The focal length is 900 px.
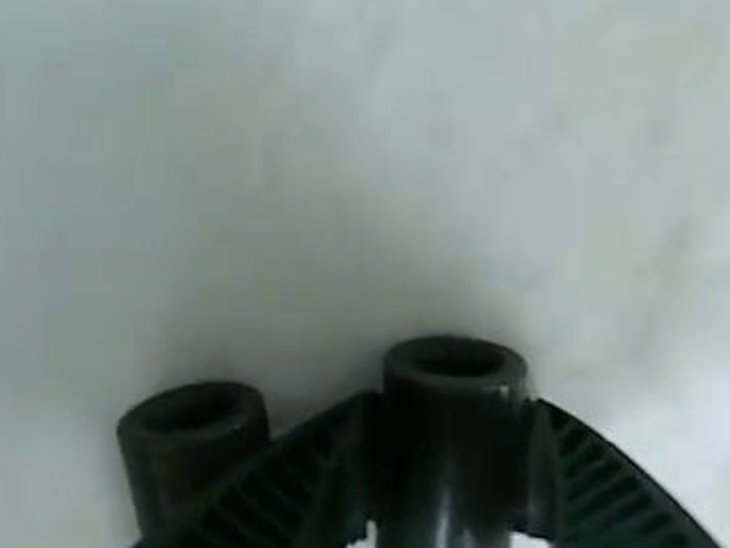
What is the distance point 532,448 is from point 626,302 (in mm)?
23

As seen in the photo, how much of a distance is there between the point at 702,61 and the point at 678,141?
1.0 centimetres

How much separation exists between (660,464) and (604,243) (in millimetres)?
34

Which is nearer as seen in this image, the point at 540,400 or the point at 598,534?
the point at 598,534

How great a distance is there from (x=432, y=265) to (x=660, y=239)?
0.099 ft

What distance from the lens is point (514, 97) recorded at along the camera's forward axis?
0.11 metres

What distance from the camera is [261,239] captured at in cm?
11.5

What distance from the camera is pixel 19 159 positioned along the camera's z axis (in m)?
0.11

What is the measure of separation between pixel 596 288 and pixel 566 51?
0.101 feet

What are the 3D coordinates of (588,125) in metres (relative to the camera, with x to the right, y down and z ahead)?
(0.028, -0.019, 0.111)

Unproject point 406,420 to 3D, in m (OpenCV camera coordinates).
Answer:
(0.005, 0.018, 0.112)

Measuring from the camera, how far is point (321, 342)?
0.392ft

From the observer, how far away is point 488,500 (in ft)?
0.37

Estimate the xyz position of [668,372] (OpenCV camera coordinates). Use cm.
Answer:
(4.1, 1.3, 12.0)

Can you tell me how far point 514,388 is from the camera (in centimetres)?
10.9

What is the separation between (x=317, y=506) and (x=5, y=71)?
6.2 cm

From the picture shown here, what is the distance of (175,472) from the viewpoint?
0.370ft

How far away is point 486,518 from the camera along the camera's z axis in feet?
0.37

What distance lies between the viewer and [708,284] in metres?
0.12
